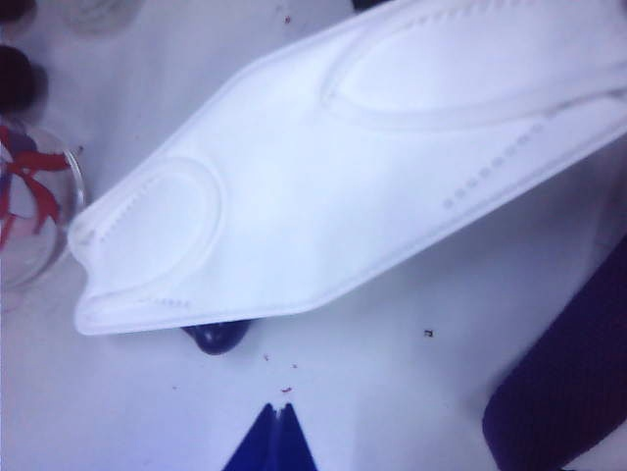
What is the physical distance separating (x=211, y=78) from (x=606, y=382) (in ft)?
0.58

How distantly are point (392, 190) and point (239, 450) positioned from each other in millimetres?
77

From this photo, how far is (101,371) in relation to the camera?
0.623 ft

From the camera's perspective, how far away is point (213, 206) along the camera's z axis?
6.24 inches

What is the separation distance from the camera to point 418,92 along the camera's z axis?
12.4 cm

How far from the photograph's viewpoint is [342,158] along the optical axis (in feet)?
0.44

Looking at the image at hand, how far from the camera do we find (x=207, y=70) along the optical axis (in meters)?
0.18

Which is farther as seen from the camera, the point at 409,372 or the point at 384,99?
the point at 409,372

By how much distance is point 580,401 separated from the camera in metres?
0.13

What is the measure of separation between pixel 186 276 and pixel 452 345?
0.321 ft

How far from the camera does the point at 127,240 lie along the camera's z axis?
18.0 centimetres

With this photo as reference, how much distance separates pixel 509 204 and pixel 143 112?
15.2 centimetres

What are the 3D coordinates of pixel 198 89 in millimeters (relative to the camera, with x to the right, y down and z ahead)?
(-50, -60, 186)

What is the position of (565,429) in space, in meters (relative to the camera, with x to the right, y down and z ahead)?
(0.073, 0.058, 0.132)

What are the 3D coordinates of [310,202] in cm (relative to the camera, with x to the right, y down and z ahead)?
(-0.3, -1.0, 13.9)

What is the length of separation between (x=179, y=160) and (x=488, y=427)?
0.467 feet

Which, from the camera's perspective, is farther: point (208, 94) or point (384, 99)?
point (208, 94)

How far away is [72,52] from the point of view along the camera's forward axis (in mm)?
203

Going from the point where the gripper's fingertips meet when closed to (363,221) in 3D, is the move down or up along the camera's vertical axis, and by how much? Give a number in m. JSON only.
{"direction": "up", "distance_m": 0.041}

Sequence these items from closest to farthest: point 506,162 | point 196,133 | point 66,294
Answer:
1. point 506,162
2. point 196,133
3. point 66,294

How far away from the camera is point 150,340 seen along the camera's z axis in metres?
0.19

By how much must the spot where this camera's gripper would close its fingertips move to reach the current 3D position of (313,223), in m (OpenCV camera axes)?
(0.007, -0.041, 0.042)

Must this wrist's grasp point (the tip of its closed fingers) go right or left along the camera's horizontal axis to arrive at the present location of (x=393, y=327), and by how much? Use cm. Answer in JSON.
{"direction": "right", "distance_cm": 3.6}

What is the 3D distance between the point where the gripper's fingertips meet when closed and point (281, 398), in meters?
0.08

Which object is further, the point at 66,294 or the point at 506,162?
the point at 66,294

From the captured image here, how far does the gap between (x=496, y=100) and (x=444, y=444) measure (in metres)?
0.12

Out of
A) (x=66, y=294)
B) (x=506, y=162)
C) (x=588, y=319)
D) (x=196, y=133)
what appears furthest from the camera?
(x=66, y=294)
